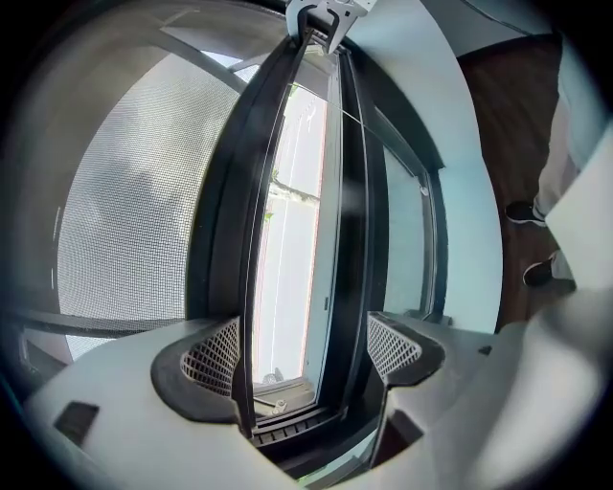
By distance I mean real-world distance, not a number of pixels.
Question: Between the point at <428, 183> and the point at <433, 295>, how far is it? No need to be exact. Tell me briefly.
Answer: Roughly 69 centimetres.

Question: Estimate how far from the lens the point at <428, 183> is. No need to be exact. Tell me briefly.
Answer: Maybe 72 centimetres.

Question: Estimate the distance from the camera to the point at <428, 210>. No need to be exact. Tell me briefly.
Answer: Maybe 71 centimetres.

Question: How far is the point at <351, 221> from me, looking through this camera? No need to be exact. Answer in a sentence.
Answer: Its depth is about 16 centimetres.

Question: Depth reading at the point at <363, 152>? No need to be exact. Answer in a sentence.
Answer: The depth is 16 centimetres.

Question: What distance separates the point at <365, 147> from the camera? No need to be exact. Answer in a sentence.
Answer: It's roughly 16 centimetres from the lens.

